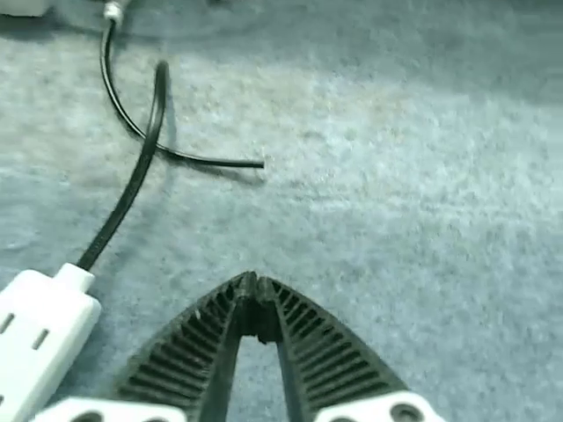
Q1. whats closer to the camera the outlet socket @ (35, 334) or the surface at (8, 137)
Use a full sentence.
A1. Of the outlet socket @ (35, 334) and the surface at (8, 137), the lower depth value goes to the outlet socket @ (35, 334).

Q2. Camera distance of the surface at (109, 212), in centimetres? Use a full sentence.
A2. Relative to the camera, the surface at (109, 212) sits at a depth of 17.1 cm.

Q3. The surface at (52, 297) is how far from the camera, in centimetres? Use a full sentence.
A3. The surface at (52, 297) sits 13.5 cm from the camera.

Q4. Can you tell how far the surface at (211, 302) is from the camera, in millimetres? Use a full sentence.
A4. Seen from the camera, the surface at (211, 302) lies at a depth of 106 mm.

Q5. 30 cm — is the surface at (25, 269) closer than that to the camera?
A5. Yes

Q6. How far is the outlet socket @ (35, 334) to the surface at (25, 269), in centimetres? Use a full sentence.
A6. The straight-line distance between the outlet socket @ (35, 334) and the surface at (25, 269) is 3.7 cm.

